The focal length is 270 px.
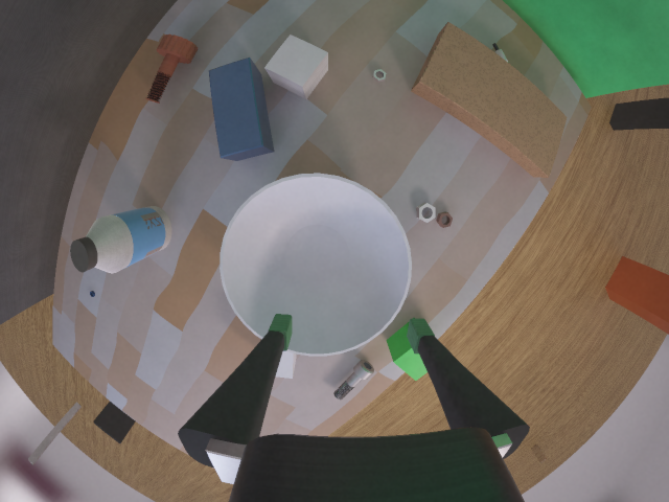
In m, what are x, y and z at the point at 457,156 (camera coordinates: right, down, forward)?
(0.141, -0.109, 0.273)

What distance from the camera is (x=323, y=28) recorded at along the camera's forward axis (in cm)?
23.3

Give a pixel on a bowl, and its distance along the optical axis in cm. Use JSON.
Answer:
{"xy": [317, 263], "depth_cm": 29.9}

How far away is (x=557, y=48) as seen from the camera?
242mm

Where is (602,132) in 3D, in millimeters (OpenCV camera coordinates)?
(1577, -698, 898)

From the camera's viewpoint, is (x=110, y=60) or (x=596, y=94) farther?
(x=110, y=60)

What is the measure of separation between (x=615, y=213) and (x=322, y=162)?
194.8 centimetres

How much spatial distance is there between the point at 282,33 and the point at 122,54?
35.4cm

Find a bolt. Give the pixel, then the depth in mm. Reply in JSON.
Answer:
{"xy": [354, 379], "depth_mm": 325}

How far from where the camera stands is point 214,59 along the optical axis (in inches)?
9.38

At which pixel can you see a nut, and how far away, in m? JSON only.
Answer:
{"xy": [420, 209], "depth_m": 0.279}

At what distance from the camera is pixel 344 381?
13.71 inches

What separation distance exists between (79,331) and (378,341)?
545 mm

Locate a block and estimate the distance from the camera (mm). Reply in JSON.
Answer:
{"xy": [240, 111], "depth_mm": 212}

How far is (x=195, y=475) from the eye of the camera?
156.0 centimetres

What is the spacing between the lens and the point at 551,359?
1.268 meters

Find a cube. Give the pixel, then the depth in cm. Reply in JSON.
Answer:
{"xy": [406, 354], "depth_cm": 28.3}

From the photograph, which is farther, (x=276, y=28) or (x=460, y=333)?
(x=460, y=333)

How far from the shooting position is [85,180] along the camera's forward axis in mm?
267

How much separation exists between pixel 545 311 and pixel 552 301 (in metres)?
0.070

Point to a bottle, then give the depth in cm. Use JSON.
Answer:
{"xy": [122, 240], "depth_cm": 19.9}

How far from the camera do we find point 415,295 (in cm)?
31.6

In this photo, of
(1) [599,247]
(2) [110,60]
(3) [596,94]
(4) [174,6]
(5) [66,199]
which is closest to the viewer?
(4) [174,6]
